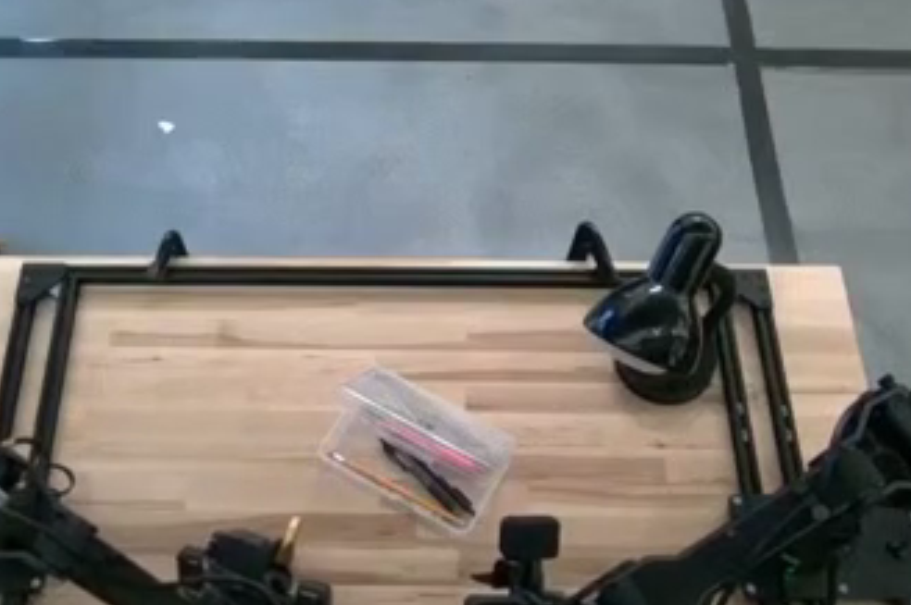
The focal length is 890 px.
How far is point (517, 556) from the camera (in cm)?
82.7
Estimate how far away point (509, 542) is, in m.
0.828
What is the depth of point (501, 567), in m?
0.852
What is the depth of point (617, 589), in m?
0.699
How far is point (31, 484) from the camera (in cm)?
69.8
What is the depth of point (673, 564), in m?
0.688
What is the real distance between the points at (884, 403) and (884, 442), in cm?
3.2
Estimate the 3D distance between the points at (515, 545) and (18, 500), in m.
0.435
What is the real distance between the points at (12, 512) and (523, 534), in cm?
44.4
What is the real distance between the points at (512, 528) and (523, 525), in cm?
1.1
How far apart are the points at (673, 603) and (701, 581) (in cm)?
2.7
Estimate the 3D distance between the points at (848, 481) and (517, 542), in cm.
28.9
